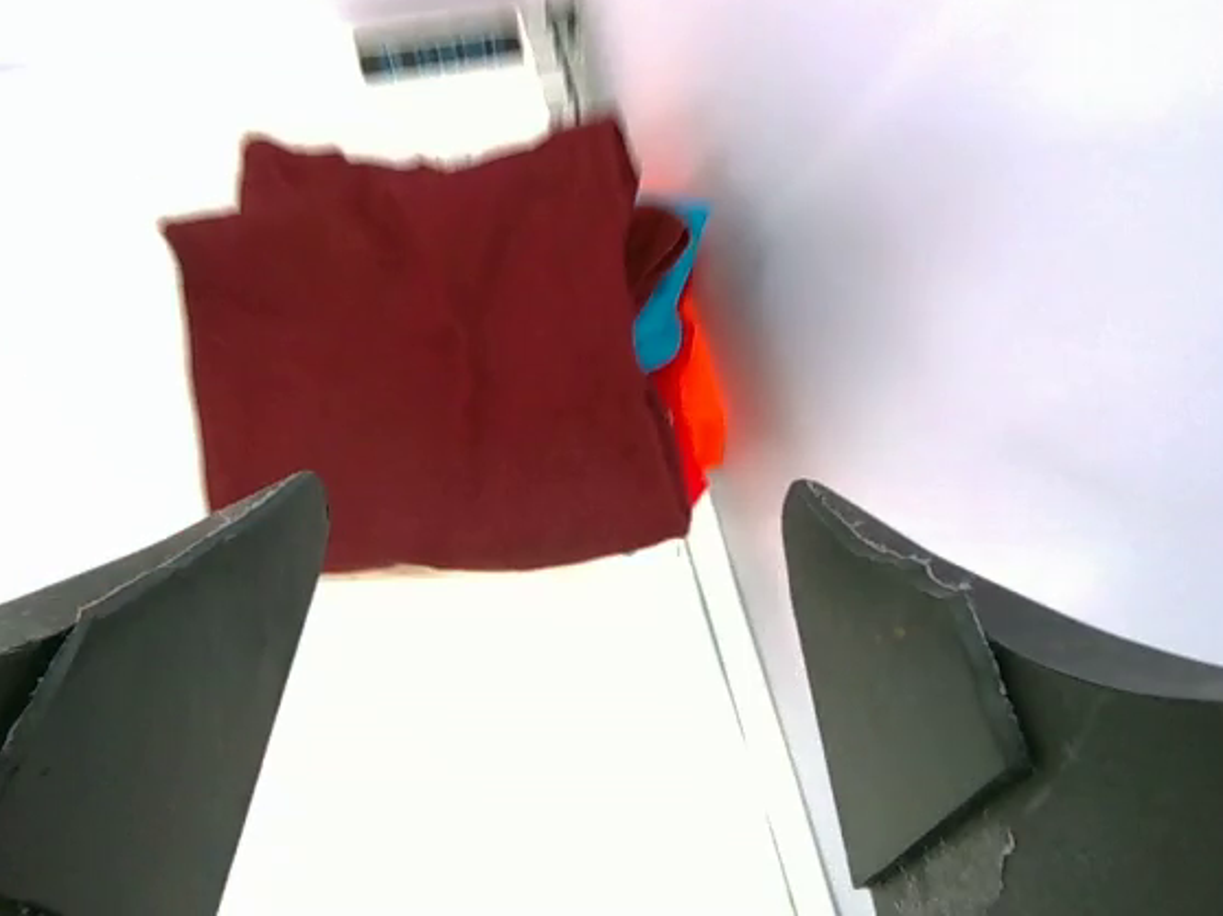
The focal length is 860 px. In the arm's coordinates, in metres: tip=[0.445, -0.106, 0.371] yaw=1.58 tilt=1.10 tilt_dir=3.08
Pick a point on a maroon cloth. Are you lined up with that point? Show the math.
Maroon cloth: at (408, 334)
Spot straight below the gripper: (499, 551)
Offset right in the image ≈ -0.044 m
Offset up in the image ≈ 0.097 m
Image right, in the arm's axes = (cos(yaw), sin(yaw)) = (cos(1.58), sin(1.58)) = (-0.009, 1.000)
Image up, in the arm's axes = (-sin(yaw), cos(yaw)) = (-1.000, -0.009)
Move = offset right × image right + offset up × image up = -0.044 × (-0.009, 1.000) + 0.097 × (-1.000, -0.009) = (-0.097, -0.045) m
New position = tip + move = (0.445, -0.106) + (-0.097, -0.045) = (0.348, -0.151) m
Distance to move = √((-0.097)² + (-0.045)²) = 0.107 m
Lined up (within 0.02 m)? 0.107 ≥ 0.02, so no
